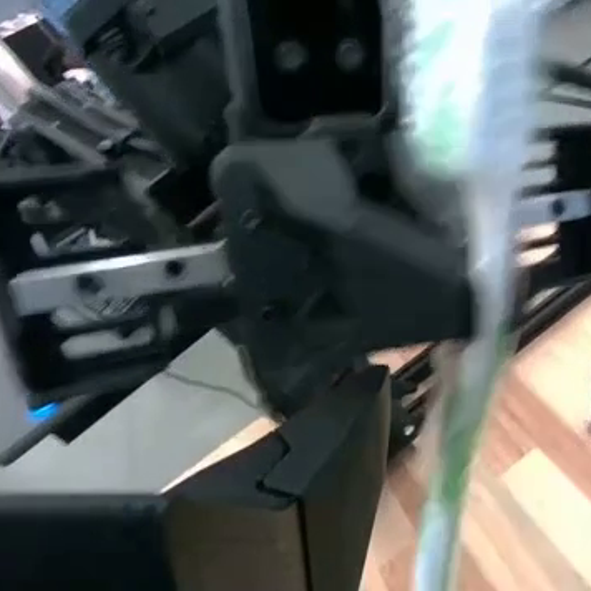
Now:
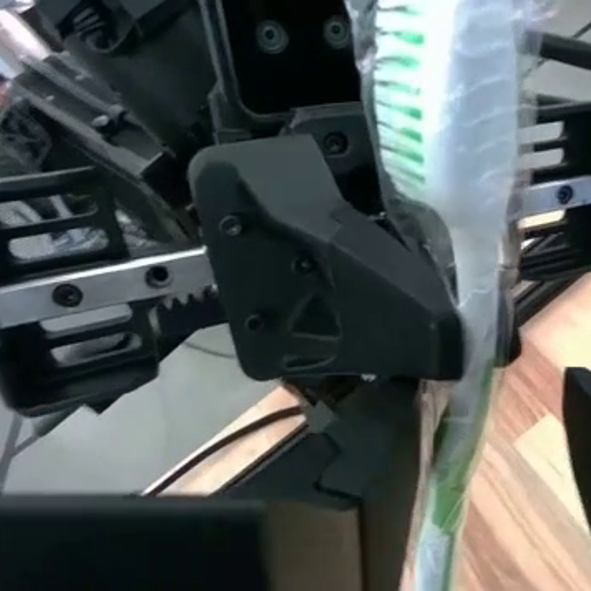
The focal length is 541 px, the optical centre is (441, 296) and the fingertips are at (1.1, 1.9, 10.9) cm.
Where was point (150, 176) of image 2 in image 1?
[156, 193]
